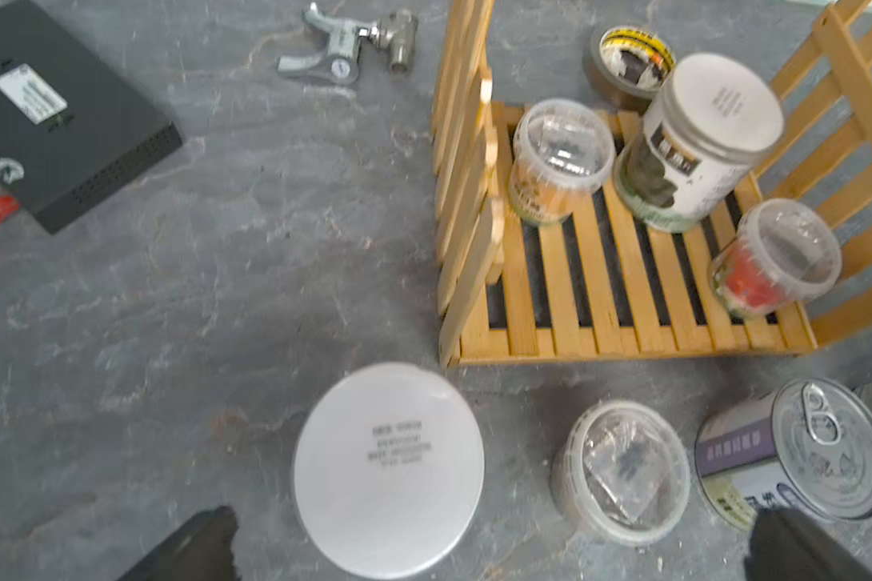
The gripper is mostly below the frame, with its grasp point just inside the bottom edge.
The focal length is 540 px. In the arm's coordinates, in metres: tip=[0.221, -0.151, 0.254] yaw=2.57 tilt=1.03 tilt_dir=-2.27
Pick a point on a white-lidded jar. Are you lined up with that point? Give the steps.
White-lidded jar: pixel (390, 468)
Where the gripper would land, going straight down: (413, 571)
Error right in the picture ≈ -0.012 m
Error up in the picture ≈ 0.036 m
Picture right, in the arm's axes = (cos(yaw), sin(yaw)) = (cos(2.57), sin(2.57)) = (-0.841, 0.541)
Picture up, in the arm's axes = (-sin(yaw), cos(yaw)) = (-0.541, -0.841)
Move = error right × picture right + error up × picture up = -0.012 × (-0.841, 0.541) + 0.036 × (-0.541, -0.841) = (-0.009, -0.037) m
Target = tip + move = (0.221, -0.151) + (-0.009, -0.037) = (0.212, -0.188) m
Length of the move = √((-0.009)² + (-0.037)²) = 0.038 m
Lined up (within 0.02 m)? 0.038 ≥ 0.02, so no
